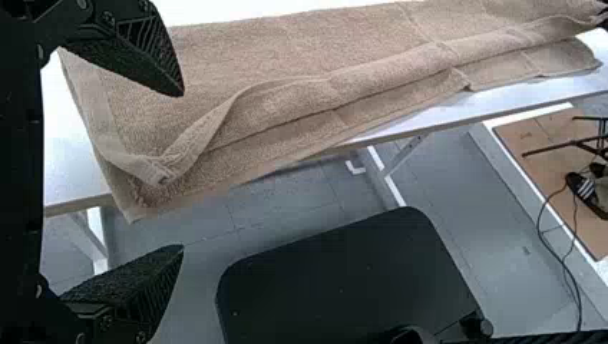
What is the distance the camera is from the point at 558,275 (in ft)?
4.455

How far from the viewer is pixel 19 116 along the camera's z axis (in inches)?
3.44

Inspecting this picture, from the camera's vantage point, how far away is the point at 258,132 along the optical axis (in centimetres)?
25.4

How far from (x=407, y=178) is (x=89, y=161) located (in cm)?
133.1

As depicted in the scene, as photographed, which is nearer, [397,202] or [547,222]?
[397,202]

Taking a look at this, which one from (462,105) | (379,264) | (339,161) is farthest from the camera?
(339,161)

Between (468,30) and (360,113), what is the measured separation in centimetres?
27.3

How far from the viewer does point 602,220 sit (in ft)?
4.760

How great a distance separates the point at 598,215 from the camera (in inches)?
57.26

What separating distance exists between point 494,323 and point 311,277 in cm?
91.5

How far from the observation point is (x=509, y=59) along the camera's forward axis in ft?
1.493

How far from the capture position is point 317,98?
0.290 metres

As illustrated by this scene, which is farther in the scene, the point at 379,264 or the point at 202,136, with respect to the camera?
the point at 379,264

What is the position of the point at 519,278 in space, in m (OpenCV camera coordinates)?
(0.905, 0.455, 1.290)

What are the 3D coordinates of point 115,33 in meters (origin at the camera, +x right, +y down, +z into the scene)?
(-0.074, -0.053, 0.120)

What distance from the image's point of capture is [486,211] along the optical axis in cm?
143.1

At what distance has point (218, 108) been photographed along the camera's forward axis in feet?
0.823

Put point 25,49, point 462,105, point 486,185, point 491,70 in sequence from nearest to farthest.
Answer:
point 25,49, point 462,105, point 491,70, point 486,185

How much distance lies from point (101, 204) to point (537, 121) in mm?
2124

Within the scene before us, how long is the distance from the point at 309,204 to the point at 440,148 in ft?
2.656

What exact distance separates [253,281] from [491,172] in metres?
1.428

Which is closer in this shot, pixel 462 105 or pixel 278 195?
pixel 462 105

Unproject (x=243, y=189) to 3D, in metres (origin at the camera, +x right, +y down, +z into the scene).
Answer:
(-0.221, 0.070, 1.125)
